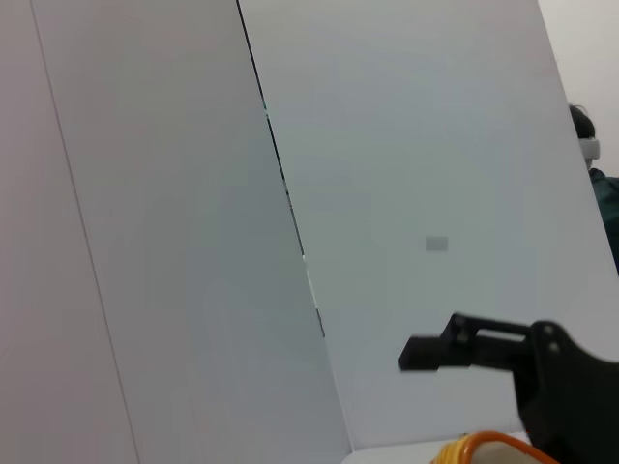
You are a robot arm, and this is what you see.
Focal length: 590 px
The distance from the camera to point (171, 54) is 72 centimetres.
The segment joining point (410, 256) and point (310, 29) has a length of 36 centimetres.
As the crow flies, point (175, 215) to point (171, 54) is 21 centimetres.
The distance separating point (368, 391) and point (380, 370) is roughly 4 centimetres.
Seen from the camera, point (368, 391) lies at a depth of 86 centimetres.
